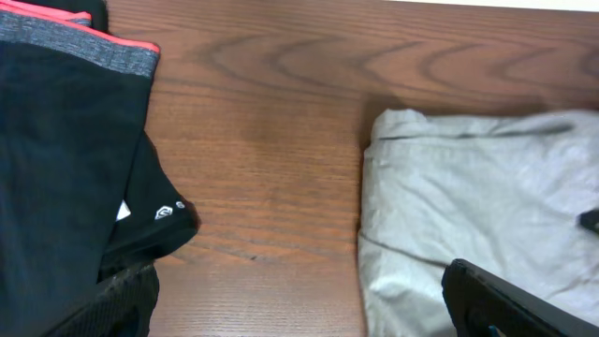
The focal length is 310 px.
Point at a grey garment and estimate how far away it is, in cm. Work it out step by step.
Pixel: (119, 57)
Opposite edges: (73, 55), (80, 28)
Size in pixels = sqrt((80 - 73)**2 + (55 - 28)**2) = 28 px
Actual size ~ 3.3 cm
Depth = focal length * actual size / size in pixels = 310 * 3.3 / 28 = 36.5 cm
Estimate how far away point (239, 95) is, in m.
0.379
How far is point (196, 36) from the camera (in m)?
0.392
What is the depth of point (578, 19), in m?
0.450
